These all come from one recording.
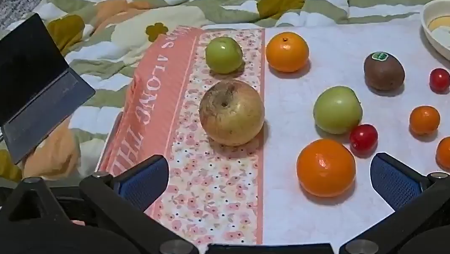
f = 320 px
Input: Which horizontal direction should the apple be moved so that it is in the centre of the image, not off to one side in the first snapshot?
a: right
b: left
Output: b
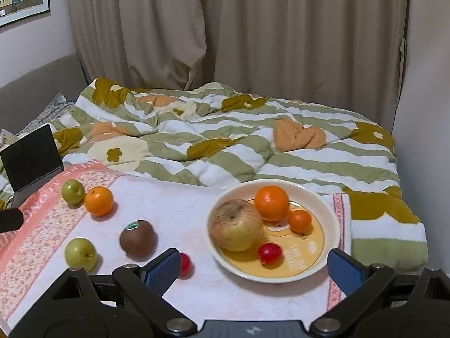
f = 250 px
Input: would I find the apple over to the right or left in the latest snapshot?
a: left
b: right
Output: a
